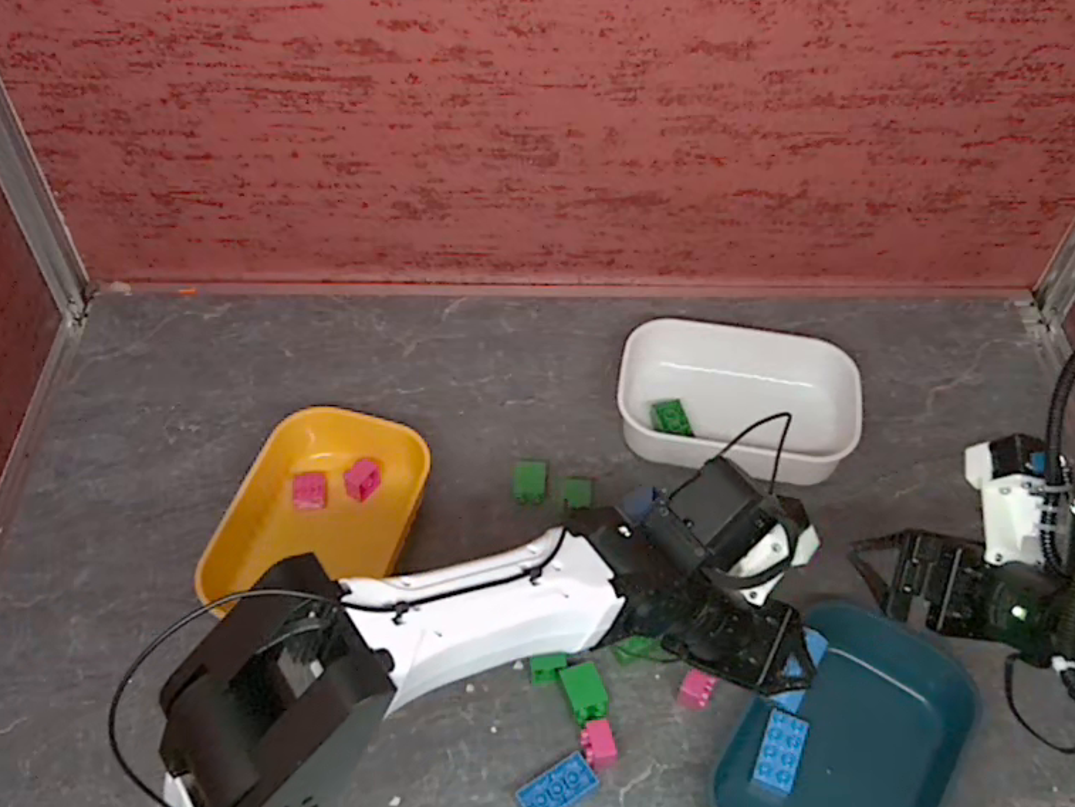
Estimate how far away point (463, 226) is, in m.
1.21
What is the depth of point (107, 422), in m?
1.12
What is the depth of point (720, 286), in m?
1.29
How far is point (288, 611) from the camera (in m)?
0.51
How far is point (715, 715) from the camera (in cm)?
91.0
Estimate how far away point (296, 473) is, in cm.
105.4
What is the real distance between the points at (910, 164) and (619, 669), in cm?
64.3
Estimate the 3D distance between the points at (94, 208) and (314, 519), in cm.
47.8
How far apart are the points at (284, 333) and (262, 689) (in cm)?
73.9
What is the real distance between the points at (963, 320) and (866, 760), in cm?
58.7
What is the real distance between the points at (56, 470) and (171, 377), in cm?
16.0
